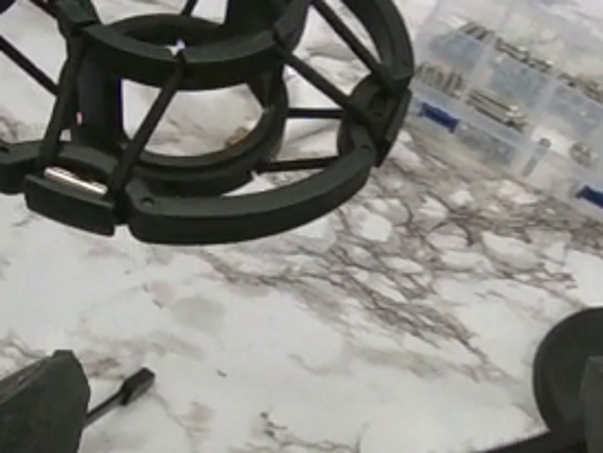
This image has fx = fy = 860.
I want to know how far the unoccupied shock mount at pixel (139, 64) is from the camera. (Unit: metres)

0.161 metres.

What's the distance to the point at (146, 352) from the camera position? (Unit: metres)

0.471 metres.

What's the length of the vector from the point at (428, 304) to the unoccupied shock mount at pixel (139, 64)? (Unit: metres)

0.382 metres.

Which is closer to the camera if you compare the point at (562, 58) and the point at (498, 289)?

The point at (498, 289).

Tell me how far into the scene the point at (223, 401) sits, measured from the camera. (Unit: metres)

0.463 metres.

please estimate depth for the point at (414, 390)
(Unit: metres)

0.486 metres.

